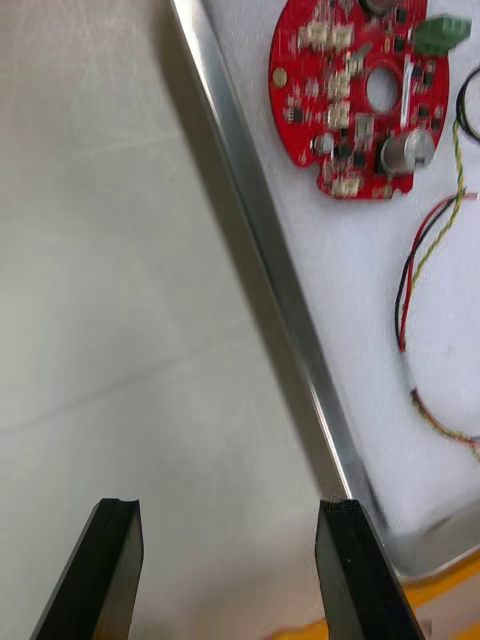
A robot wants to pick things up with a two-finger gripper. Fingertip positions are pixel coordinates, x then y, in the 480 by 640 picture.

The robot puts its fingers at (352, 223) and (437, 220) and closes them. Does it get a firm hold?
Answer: No

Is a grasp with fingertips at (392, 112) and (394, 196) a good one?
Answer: Yes

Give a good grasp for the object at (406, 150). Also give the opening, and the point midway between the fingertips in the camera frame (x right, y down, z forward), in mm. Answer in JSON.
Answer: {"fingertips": [[393, 109], [404, 197]], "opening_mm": 38, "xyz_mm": [75, -74, 176]}

